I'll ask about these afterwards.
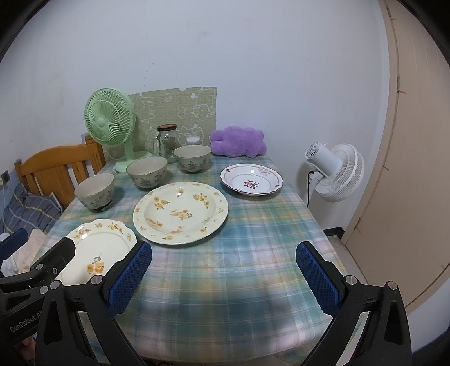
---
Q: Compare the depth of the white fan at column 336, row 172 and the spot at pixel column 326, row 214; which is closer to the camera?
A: The white fan at column 336, row 172
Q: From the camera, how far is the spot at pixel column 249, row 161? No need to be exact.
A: 26in
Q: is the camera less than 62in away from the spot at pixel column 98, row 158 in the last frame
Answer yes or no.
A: Yes
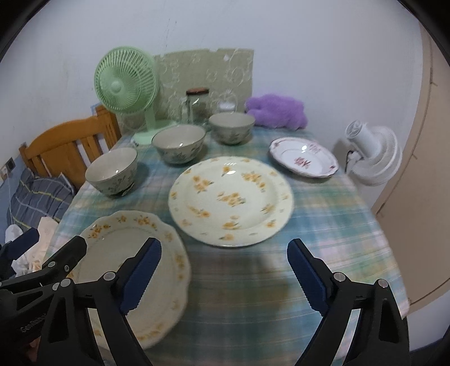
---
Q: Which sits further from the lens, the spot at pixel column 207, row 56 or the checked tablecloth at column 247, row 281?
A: The spot at pixel column 207, row 56
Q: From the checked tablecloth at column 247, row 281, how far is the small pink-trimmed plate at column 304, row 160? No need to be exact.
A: 13in
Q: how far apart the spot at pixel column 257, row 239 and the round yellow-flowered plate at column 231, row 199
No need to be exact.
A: 4in
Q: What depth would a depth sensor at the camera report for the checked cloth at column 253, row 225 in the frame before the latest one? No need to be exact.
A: 14in
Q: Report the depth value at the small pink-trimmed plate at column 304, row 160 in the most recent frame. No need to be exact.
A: 16in
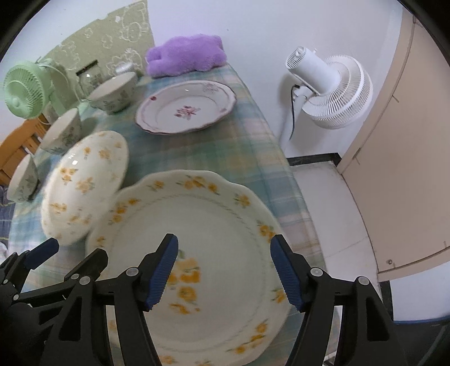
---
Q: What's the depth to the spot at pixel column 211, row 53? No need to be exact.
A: 14in
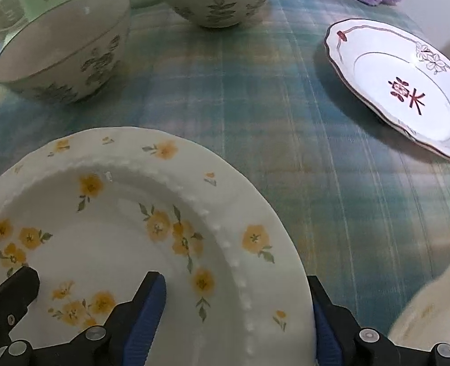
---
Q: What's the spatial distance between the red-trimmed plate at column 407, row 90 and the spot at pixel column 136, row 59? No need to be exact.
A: 10in
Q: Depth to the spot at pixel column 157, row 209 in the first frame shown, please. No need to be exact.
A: 15in
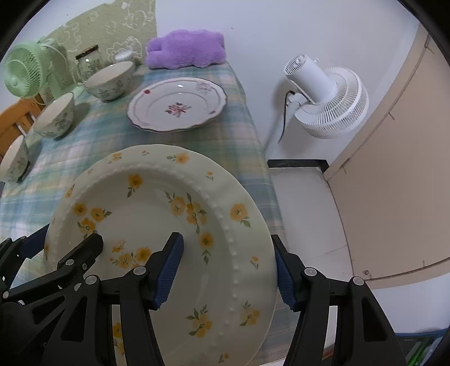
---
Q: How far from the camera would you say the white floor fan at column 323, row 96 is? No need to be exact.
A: 15in
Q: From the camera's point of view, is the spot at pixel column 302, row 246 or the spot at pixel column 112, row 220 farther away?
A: The spot at pixel column 302, row 246
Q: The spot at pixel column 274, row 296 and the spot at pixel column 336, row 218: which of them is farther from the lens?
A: The spot at pixel column 336, row 218
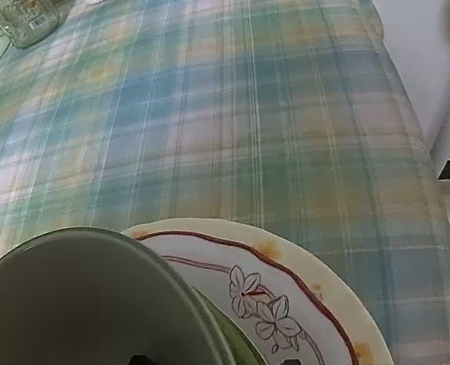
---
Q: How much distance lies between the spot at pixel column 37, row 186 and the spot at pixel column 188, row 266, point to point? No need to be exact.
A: 8in
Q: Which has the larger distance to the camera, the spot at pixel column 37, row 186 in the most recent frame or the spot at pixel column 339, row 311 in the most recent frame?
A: The spot at pixel column 37, row 186 in the most recent frame
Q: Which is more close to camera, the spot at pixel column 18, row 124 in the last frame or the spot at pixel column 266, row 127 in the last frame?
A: The spot at pixel column 266, row 127 in the last frame
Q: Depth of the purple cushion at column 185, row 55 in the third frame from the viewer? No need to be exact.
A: 14in
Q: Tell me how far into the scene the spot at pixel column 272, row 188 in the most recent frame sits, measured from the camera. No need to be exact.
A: 9in
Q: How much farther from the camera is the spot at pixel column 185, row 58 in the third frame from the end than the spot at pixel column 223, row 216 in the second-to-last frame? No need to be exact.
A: 5in
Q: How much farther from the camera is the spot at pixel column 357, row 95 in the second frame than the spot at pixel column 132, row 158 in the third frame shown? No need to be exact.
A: 10in
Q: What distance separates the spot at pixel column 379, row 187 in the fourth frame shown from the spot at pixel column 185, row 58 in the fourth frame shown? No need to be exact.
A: 8in
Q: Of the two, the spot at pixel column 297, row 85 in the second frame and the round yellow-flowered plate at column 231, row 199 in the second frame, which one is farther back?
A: The spot at pixel column 297, row 85 in the second frame
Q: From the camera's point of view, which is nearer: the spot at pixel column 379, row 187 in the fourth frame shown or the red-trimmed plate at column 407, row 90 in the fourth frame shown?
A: The spot at pixel column 379, row 187 in the fourth frame shown
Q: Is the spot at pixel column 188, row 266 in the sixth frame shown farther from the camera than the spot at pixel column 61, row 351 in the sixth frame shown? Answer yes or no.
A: Yes
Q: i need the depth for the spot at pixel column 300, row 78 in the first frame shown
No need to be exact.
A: 23in
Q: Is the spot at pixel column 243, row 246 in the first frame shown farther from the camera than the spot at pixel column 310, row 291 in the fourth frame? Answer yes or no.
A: Yes
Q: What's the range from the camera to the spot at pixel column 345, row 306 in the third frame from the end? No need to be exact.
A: 5in
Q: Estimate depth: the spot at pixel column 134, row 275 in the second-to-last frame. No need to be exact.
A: 3in
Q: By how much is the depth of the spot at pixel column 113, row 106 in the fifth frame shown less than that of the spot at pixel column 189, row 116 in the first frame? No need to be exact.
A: 14in
